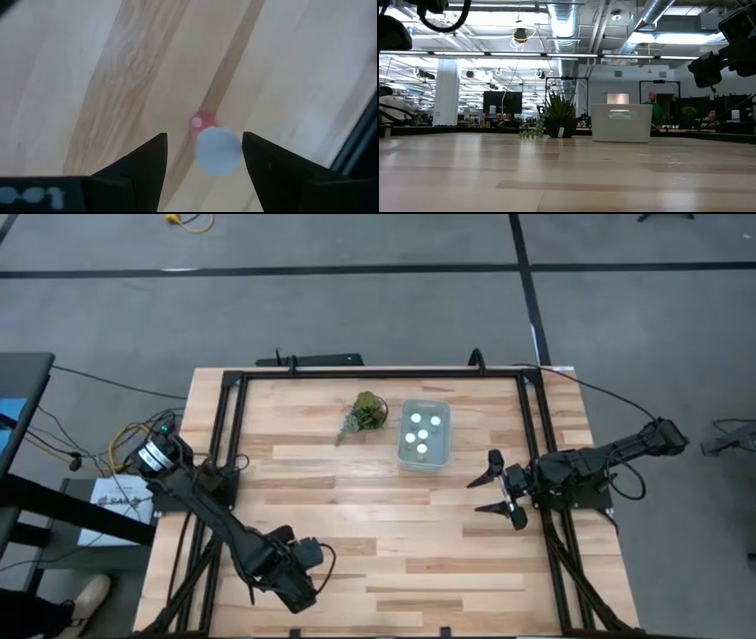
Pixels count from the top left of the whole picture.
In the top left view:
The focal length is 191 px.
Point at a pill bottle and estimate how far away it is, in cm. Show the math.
Position in the image: (217, 146)
Opposite edges: (195, 146), (237, 138)
Size in pixels = √((237 - 195)² + (146 - 138)²) = 43 px
Physical size ≈ 2.5 cm
Depth = focal length × physical size / size in pixels = 191 × 2.5 / 43 = 11.1 cm
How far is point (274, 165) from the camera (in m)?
0.07
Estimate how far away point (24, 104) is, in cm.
15.8
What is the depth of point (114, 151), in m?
0.17
